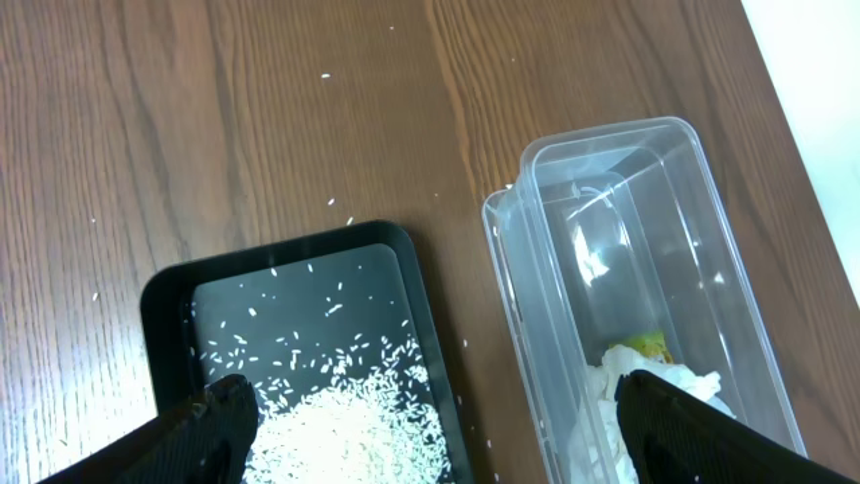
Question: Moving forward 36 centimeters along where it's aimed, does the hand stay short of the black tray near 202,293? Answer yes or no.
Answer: No

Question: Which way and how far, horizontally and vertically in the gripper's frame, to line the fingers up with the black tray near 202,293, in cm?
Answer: Left 17.2 centimeters, then down 10.5 centimeters

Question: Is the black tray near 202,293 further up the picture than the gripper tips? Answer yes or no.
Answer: Yes

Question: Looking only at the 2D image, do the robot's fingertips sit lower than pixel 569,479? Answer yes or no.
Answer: No

